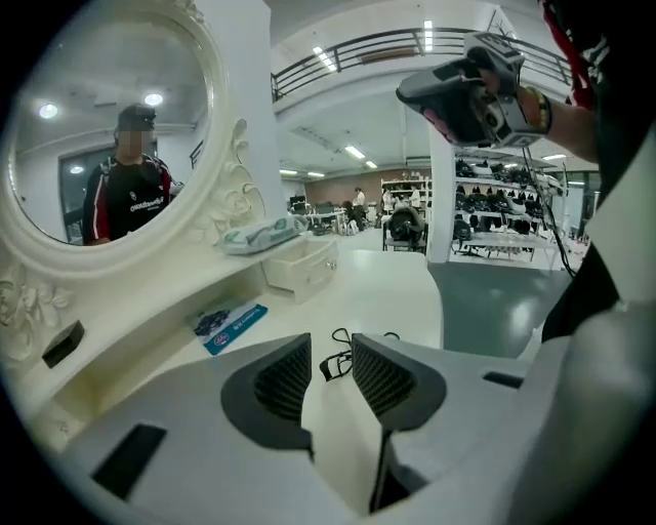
Can you tell if the point at column 330, row 392 is closer to the camera than the point at column 224, row 328?
Yes.
Camera distance of the point at column 215, row 247 (mm)?
286 mm.
the depth at the point at column 252, row 324 (mm)?
220 mm.
Camera-to-point at column 437, row 293 range (mm)?
239 mm.
ok so the point at column 252, row 157 and the point at column 411, row 142, which one is further away from the camera in this shot
The point at column 411, row 142.
Could you work out the distance between the point at column 224, row 328 and the point at column 330, row 392 (mm)?
190 mm.
